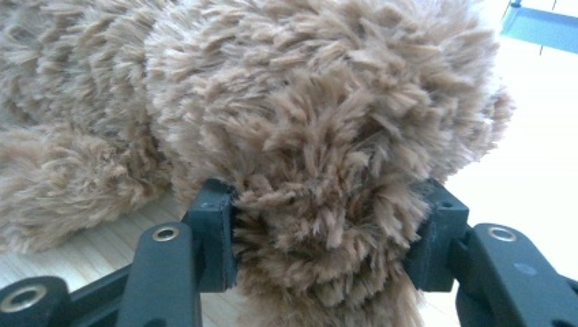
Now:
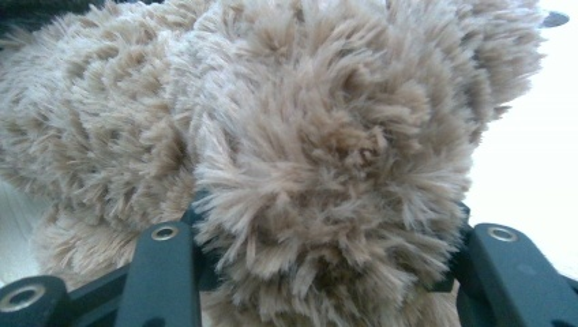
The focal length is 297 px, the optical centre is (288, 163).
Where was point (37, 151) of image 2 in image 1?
out of view
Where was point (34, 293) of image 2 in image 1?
on the gripper
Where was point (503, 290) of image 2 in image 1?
on the gripper
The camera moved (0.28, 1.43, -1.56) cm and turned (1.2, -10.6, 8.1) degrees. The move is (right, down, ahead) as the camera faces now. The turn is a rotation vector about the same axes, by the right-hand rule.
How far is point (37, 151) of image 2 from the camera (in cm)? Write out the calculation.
Same point in image 1: out of view, so can't triangulate
Depth ≈ 14.7 cm
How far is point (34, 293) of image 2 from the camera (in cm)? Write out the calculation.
Same point in image 1: it moves with the camera, so can't triangulate
Depth ≈ 5.9 cm
